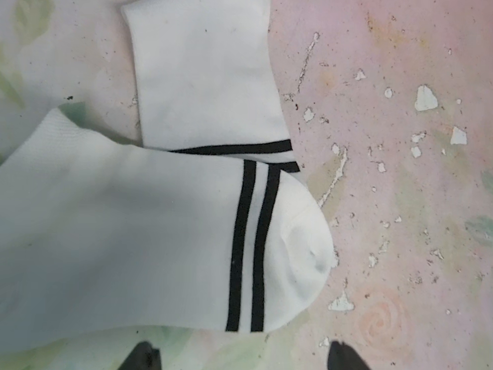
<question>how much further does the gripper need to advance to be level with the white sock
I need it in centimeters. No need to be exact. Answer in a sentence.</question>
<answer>Counting only the direction the gripper points, the white sock is ahead of the jaw tips by 6 centimeters.</answer>
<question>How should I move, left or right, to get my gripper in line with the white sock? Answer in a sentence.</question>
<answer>To line up with the white sock, the gripper must shift left.</answer>
